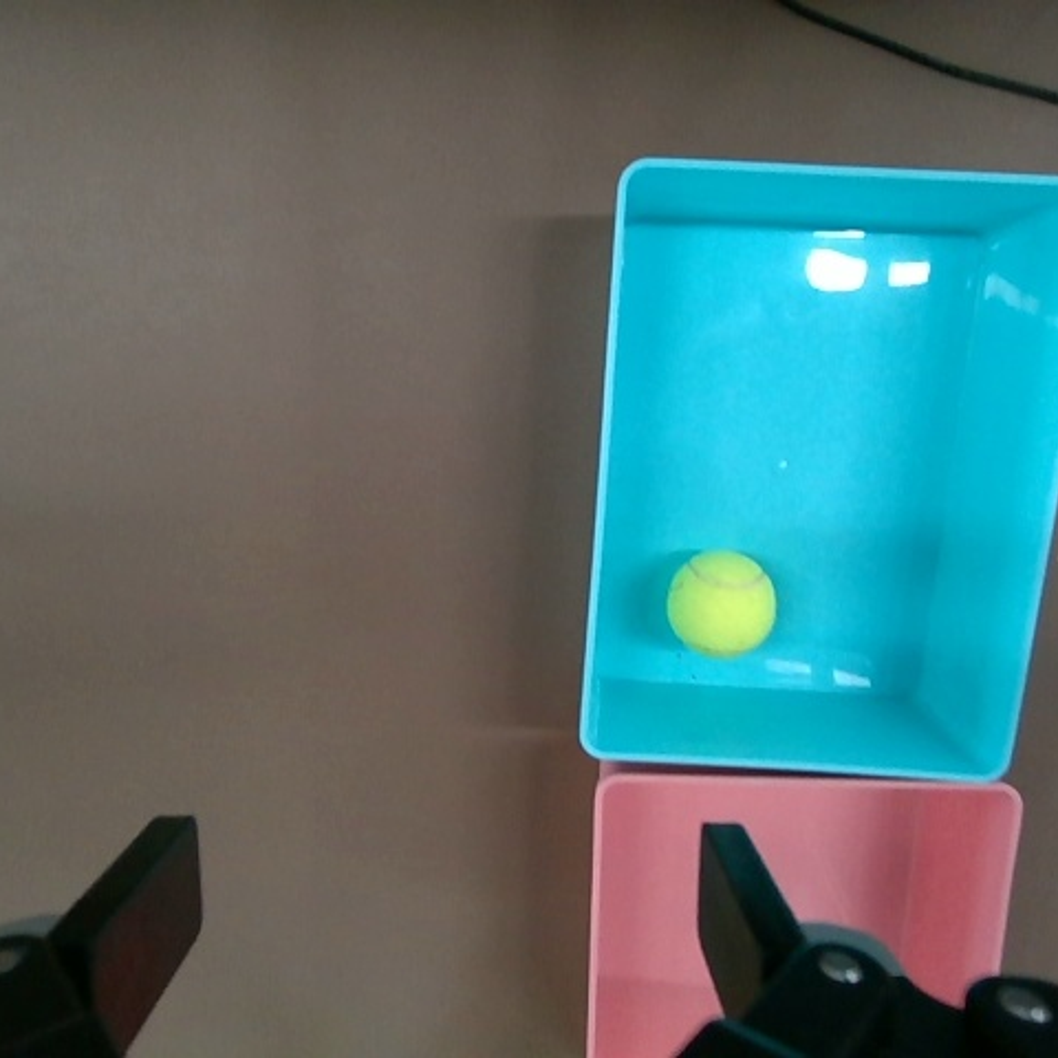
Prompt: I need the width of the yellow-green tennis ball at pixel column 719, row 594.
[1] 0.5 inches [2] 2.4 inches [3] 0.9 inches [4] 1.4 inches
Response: 2

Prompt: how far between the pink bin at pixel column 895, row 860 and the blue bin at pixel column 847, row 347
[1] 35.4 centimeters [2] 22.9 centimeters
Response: 1

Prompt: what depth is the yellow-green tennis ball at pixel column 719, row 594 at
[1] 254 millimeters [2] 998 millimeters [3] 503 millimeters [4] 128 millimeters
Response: 3

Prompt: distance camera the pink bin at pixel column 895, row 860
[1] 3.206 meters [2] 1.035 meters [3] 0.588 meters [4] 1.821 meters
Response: 3

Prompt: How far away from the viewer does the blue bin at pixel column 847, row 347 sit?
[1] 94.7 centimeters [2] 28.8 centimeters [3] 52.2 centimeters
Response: 3

